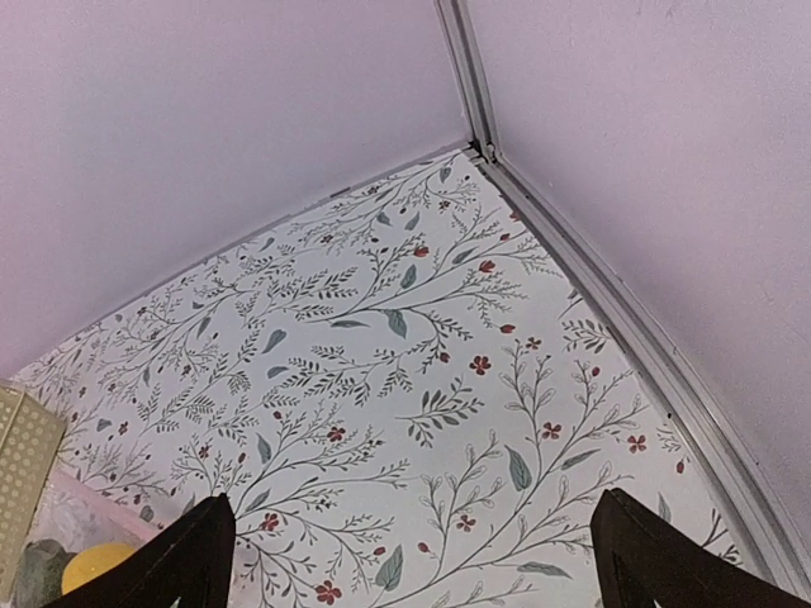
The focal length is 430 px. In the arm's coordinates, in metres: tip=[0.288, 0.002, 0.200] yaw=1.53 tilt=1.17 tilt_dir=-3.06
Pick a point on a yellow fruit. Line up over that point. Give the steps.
Yellow fruit: at (99, 557)
Going straight down, the gripper lands at: (500, 572)
Gap right in the image ≈ -0.302 m
Gap up in the image ≈ -0.014 m (as if seen from straight overhead; perspective puts the point's pixel above the landing spot)
Image right, in the arm's axes = (cos(yaw), sin(yaw)) = (cos(1.53), sin(1.53)) = (0.041, 0.999)
Image up, in the arm's axes = (-sin(yaw), cos(yaw)) = (-0.999, 0.041)
Move = gap right · image right + gap up · image up = -0.302 · (0.041, 0.999) + (-0.014) · (-0.999, 0.041) = (0.002, -0.302) m
New position = tip + move = (0.288, 0.002) + (0.002, -0.302) = (0.290, -0.300) m
Length of the move = √(0.002² + (-0.302)²) = 0.302 m
Already lined up (within 0.02 m)? 0.302 ≥ 0.02, so no
